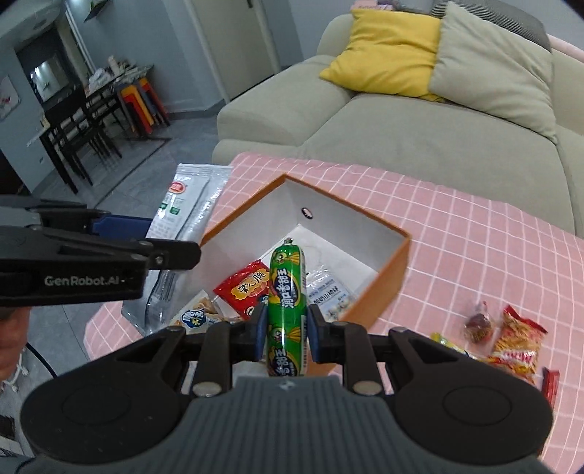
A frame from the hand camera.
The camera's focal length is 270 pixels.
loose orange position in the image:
Not visible.
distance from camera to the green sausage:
13.8 cm.
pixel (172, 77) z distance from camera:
192.1 cm.
